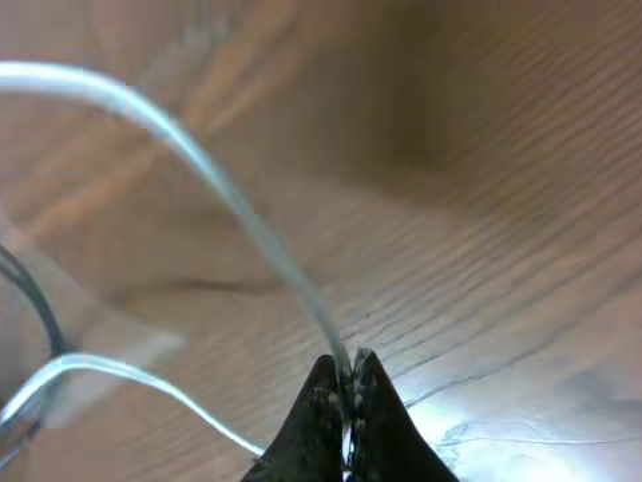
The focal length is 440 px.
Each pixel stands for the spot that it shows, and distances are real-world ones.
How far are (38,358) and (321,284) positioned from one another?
0.593 feet

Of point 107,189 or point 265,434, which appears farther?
point 107,189

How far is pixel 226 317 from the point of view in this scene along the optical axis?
0.737ft

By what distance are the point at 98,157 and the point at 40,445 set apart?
17.3 cm

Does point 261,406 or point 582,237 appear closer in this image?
point 582,237

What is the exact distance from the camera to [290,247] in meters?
0.21

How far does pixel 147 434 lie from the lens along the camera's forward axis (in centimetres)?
23.9

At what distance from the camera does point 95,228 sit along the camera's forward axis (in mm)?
247

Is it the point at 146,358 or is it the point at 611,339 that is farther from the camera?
the point at 146,358

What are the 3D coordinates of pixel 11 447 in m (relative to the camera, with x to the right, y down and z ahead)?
(-0.187, 0.125, 0.266)

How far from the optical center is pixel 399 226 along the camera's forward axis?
19.9cm

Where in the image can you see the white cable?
[226, 194]

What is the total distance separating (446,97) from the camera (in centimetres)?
19.2

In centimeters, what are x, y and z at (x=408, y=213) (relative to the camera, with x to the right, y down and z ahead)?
(4.0, -1.3, 19.8)

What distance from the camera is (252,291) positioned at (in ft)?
0.72

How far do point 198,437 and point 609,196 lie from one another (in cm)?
22.8

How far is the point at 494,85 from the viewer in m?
0.19

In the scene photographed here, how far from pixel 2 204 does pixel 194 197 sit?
13.1cm
